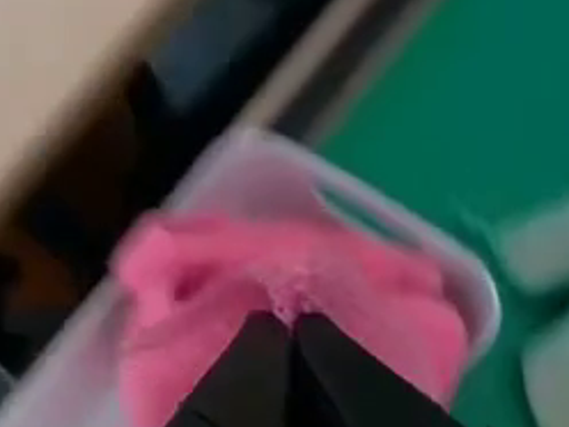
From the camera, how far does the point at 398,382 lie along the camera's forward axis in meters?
0.084

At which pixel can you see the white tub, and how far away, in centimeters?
[60, 407], 31.8 centimeters

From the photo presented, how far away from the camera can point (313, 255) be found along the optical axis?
27.5cm

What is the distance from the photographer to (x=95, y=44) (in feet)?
1.470

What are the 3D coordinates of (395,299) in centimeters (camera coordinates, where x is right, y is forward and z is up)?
(4.1, 28.8, -3.3)

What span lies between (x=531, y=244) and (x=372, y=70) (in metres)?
0.134

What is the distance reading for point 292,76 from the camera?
17.51 inches

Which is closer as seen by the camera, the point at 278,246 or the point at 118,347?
the point at 278,246

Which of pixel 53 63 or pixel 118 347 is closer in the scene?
pixel 118 347

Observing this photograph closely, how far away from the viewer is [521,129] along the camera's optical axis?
42.9 centimetres

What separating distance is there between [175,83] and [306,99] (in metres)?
0.085

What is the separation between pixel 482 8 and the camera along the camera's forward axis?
45.9cm

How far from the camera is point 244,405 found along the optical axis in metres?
0.076

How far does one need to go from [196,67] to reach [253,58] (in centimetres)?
3.7

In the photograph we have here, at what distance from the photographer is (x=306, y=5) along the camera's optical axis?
46.2 centimetres

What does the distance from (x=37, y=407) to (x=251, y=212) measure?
13.1 cm

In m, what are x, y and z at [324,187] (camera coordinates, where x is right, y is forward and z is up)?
(0.017, 0.340, 0.012)
